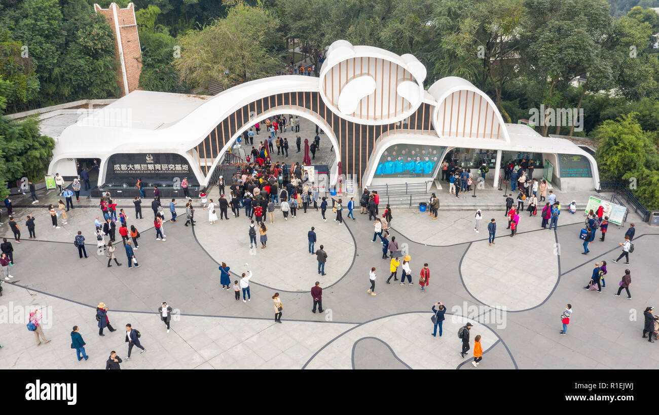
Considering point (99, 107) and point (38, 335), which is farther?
point (99, 107)

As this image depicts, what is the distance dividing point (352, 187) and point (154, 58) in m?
28.3

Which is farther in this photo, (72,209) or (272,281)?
(72,209)

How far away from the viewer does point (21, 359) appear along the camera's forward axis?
51.4 ft

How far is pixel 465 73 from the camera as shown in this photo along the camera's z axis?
33875 mm

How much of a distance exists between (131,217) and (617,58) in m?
29.0

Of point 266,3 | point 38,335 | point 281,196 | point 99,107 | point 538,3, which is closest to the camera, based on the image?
point 38,335

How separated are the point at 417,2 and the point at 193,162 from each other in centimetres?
2163

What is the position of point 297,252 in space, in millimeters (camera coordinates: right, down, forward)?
(-1310, 1854, 21547)

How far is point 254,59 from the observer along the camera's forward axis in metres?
41.1

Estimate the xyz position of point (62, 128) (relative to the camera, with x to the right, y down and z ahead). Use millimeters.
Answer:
(-16295, -4804, 31766)

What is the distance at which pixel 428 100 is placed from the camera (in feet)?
85.9

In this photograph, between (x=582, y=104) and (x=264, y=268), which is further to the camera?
(x=582, y=104)

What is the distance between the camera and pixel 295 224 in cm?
2394

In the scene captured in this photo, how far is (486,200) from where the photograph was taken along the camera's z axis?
26.1 metres

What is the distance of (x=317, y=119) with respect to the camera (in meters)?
26.7

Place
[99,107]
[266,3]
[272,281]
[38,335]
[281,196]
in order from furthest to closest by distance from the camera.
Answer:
[266,3] > [99,107] > [281,196] > [272,281] > [38,335]

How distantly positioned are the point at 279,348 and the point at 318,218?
9.34m

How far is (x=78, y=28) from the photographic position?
40.3 meters

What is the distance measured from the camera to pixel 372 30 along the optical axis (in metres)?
40.2

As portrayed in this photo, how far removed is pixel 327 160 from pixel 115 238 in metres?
13.6

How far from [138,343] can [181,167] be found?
12948mm

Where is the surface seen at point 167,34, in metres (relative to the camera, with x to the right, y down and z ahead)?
(-15.55, -16.67, 50.06)
